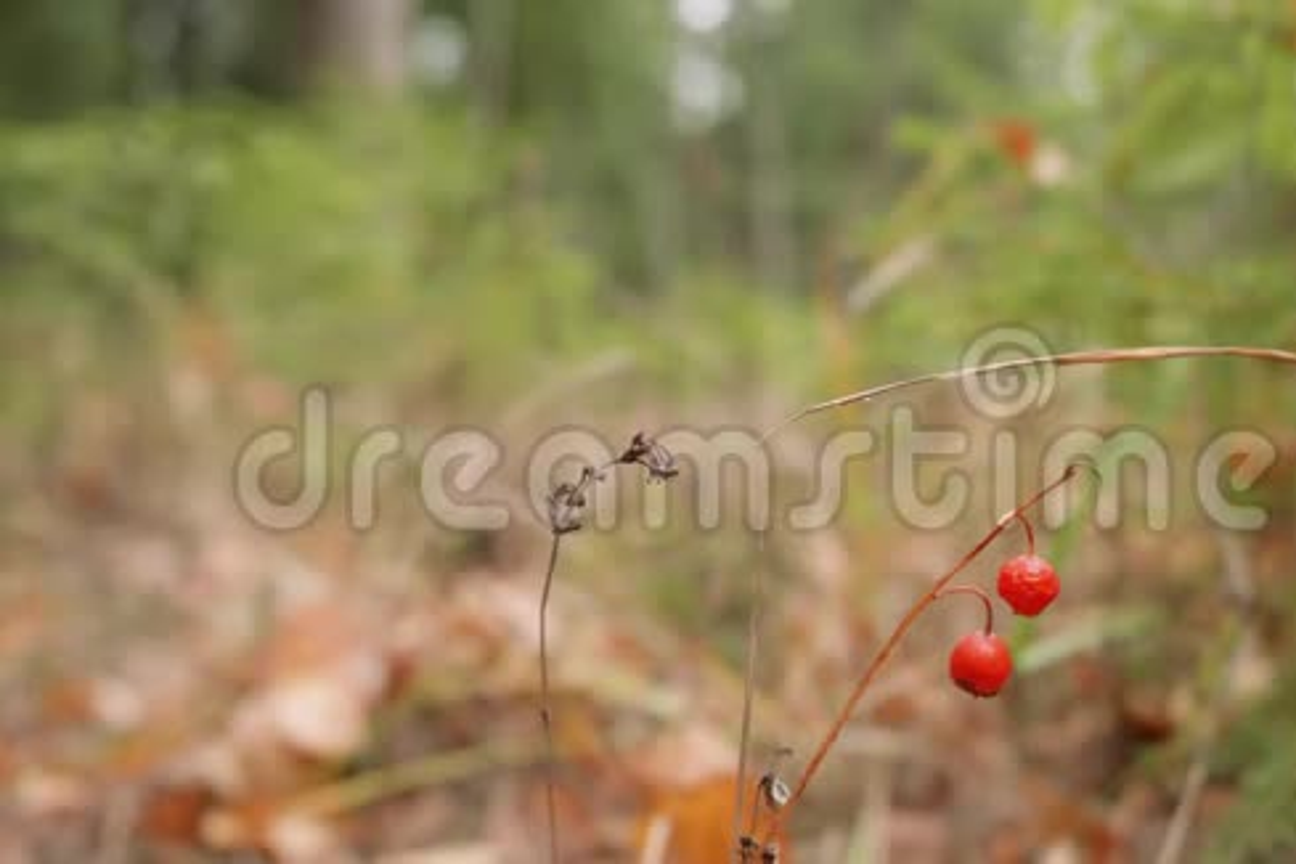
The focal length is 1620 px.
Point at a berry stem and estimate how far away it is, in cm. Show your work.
Position in the image: (894, 642)
Endpoints: (767, 841), (1072, 465)
Span in the image = √((1072 - 767)² + (841 - 465)²) = 484 px
True span ≈ 6.4 cm
Distance = focal length × true span / span in the image = 1620 × 6.4 / 484 = 21.4 cm
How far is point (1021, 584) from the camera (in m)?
0.210
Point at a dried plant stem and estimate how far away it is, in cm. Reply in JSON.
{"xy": [1220, 351], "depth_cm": 19.0}
